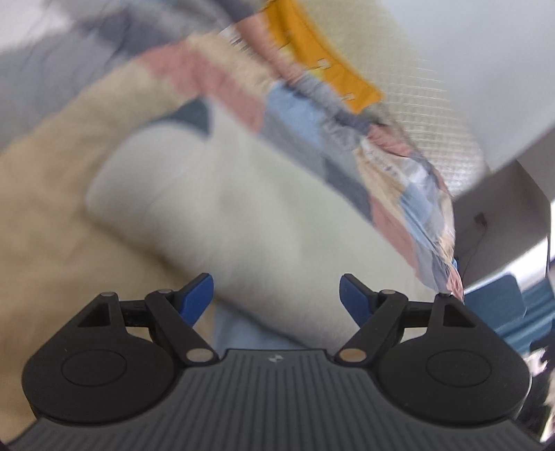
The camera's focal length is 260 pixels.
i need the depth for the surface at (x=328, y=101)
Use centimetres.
76.8 centimetres

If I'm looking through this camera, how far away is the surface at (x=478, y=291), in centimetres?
139.9 centimetres

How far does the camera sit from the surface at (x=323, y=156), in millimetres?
601 millimetres

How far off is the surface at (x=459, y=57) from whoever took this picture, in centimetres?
98.2 centimetres

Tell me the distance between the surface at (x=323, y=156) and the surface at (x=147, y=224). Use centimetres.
49.9 centimetres

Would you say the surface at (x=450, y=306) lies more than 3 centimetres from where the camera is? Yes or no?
yes

